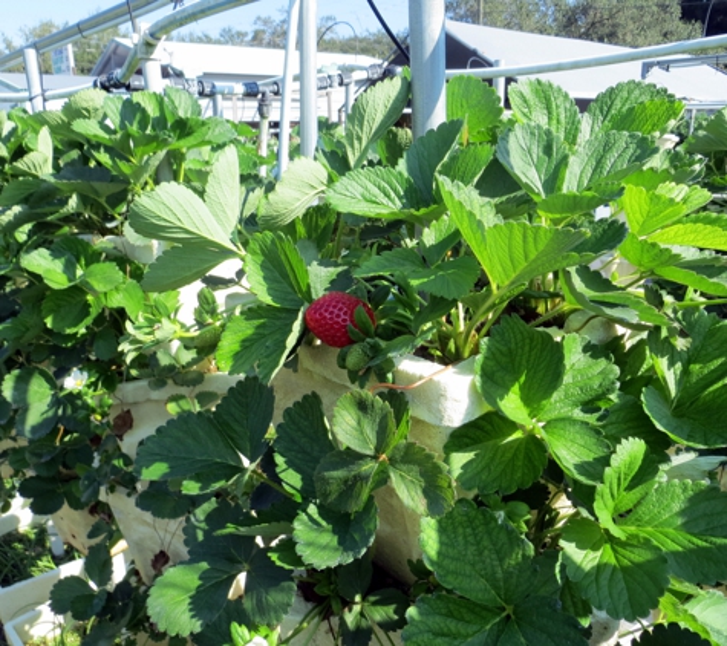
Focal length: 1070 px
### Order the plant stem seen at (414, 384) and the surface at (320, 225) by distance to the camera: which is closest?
The plant stem seen at (414, 384)

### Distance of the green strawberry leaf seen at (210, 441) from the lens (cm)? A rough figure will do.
69 cm

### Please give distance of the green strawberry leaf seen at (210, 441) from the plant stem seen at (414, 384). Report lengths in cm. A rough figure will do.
16 cm

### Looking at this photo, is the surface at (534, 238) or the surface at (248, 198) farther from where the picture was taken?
The surface at (248, 198)

